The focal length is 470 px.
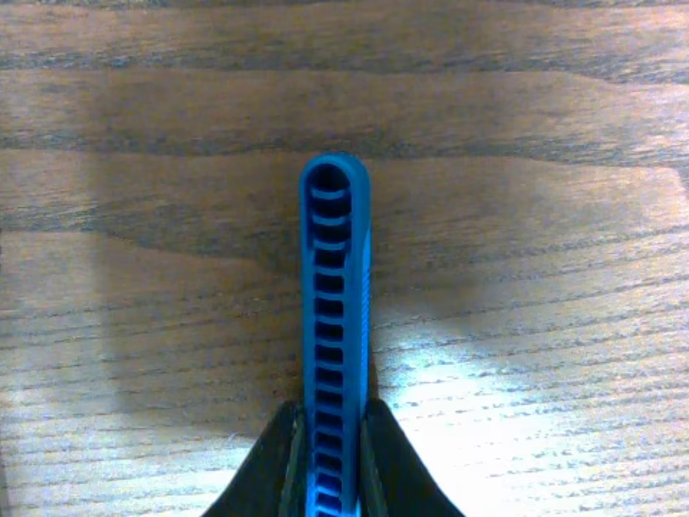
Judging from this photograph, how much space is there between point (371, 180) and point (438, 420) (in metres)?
0.05

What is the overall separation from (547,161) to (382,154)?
0.03 m

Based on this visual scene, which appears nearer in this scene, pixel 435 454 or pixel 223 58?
pixel 223 58

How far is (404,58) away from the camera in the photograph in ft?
0.27

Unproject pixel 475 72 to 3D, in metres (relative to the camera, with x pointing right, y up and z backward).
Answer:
(0.023, 0.033, -0.083)

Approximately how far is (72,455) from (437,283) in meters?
0.08

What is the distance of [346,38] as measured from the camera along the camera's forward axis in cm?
8.0

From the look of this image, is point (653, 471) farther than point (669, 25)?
Yes

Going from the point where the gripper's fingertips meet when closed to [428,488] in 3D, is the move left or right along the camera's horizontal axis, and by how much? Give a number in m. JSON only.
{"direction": "right", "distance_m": 0.017}

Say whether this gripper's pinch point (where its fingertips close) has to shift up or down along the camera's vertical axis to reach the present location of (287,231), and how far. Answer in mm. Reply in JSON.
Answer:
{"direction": "up", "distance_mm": 39}

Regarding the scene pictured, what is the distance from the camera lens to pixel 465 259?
0.09m

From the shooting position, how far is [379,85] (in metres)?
0.08

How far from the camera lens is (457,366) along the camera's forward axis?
0.10 meters

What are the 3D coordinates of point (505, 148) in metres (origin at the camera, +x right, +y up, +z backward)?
(0.029, 0.020, -0.086)

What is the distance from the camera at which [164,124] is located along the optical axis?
3.18 inches

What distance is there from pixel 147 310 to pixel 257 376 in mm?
25

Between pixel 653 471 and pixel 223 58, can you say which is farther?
pixel 653 471

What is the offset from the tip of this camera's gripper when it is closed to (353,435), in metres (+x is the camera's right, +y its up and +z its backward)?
(0.007, 0.005, 0.018)

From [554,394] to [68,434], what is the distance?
101mm

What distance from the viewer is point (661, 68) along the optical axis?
3.33 inches

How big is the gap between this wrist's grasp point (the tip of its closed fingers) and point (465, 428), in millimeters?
31

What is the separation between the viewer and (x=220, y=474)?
0.10 m

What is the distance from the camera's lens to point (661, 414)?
0.10 m

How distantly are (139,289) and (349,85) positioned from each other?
0.05 metres

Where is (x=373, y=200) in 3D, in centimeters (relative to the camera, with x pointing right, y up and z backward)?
(0.5, 1.1, -8.6)
